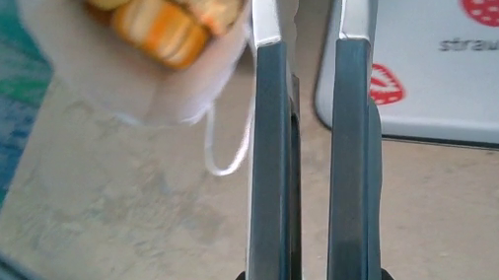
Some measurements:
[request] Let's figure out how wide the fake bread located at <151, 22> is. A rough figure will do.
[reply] 5 cm
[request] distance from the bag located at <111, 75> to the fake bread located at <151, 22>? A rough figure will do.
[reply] 6 cm
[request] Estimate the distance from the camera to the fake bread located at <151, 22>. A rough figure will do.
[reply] 36 cm
